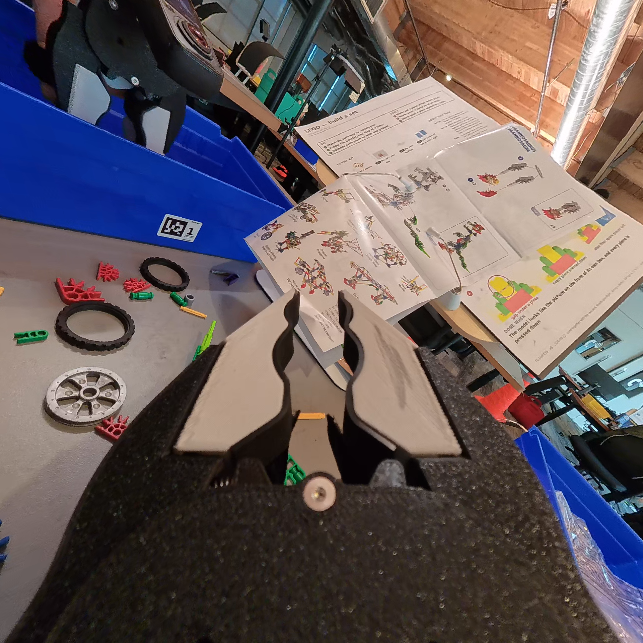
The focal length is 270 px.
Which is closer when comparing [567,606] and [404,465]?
[567,606]

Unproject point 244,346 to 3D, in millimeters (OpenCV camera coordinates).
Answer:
(-27, 9, 94)

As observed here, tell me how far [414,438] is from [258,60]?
3.632 metres

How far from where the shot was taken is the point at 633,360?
15.629 feet

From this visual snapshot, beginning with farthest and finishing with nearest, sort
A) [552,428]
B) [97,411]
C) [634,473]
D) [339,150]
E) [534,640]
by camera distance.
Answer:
[552,428] → [634,473] → [339,150] → [97,411] → [534,640]

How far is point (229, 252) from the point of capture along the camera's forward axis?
372 mm

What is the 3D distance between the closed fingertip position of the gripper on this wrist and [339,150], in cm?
32.1

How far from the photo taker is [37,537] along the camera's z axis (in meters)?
0.124

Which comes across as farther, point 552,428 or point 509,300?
point 552,428

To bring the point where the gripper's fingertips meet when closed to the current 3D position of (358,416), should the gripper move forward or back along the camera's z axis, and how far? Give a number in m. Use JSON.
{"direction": "back", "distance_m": 0.081}

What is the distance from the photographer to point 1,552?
0.377 feet

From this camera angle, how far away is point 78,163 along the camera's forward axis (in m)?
0.204

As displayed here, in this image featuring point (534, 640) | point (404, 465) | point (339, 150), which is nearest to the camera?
point (534, 640)

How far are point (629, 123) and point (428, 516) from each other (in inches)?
172.29

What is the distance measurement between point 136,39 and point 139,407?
0.938 feet

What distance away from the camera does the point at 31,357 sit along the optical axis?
0.547ft

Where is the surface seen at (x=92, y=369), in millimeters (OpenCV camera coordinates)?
(-151, 32, 178)

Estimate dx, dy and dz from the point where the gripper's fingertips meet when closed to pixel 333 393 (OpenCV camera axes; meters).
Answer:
(0.014, 0.103, 0.178)

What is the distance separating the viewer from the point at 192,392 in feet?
0.252

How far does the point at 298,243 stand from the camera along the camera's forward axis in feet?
0.896

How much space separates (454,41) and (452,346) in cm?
594.0

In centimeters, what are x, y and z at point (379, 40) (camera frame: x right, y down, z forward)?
(107.4, -518.9, 498.5)

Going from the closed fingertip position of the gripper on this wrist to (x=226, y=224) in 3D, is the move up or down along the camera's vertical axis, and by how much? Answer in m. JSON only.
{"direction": "up", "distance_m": 0.102}

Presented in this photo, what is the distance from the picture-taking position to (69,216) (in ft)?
0.771

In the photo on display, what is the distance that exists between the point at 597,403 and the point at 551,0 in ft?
15.153

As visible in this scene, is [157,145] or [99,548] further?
[157,145]

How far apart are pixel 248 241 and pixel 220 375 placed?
24.1cm
